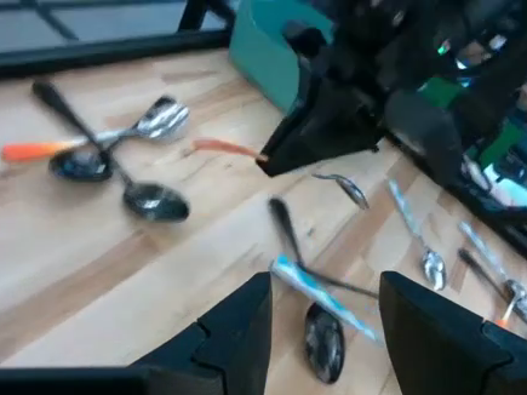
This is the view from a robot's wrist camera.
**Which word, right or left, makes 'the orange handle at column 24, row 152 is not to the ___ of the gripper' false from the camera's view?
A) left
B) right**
A) left

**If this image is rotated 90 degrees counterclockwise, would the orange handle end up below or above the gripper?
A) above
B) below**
B) below

